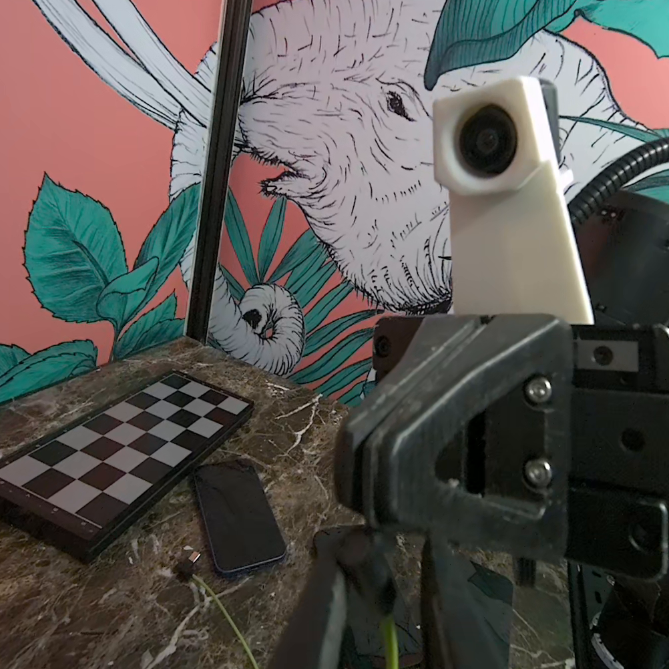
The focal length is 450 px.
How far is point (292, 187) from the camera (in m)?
0.819
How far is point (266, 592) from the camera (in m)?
0.423
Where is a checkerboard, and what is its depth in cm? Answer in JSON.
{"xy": [79, 484], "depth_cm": 44.6}
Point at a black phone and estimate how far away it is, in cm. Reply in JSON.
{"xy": [244, 537], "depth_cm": 46.6}
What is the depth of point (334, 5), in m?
0.720
